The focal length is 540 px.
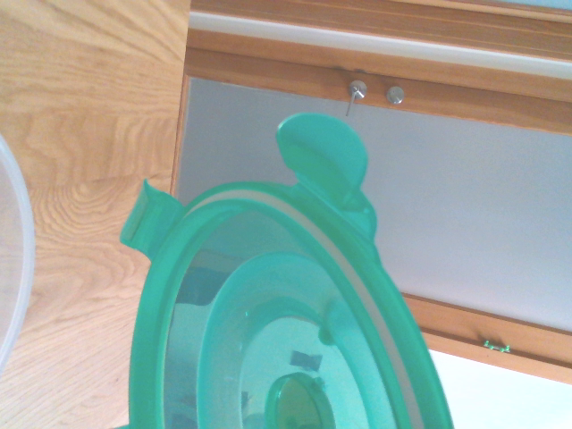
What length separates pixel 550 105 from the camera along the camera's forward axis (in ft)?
6.026

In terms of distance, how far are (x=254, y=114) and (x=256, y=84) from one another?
112mm

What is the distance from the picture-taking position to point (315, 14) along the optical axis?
5.401ft

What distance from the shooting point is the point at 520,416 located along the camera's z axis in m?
1.995

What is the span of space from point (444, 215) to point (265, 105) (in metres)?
0.777

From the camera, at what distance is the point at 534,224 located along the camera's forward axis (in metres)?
1.909

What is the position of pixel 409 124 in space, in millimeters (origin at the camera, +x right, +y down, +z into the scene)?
(439, -308, 1953)

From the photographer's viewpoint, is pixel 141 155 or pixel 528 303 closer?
pixel 141 155

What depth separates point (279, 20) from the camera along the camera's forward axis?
1.658 metres

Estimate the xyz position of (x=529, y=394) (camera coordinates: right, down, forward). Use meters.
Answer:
(0.873, 0.667, 1.975)

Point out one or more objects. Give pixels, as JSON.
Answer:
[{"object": "lid", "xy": [268, 313]}]

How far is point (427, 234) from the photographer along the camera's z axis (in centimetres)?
200.4

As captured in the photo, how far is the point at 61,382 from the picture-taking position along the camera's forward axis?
18.24 inches

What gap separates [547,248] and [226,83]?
4.278ft

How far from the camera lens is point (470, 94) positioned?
1.892 meters

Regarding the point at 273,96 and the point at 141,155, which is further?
the point at 273,96

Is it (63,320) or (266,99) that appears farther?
(266,99)

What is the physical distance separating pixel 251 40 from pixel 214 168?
50.9 cm
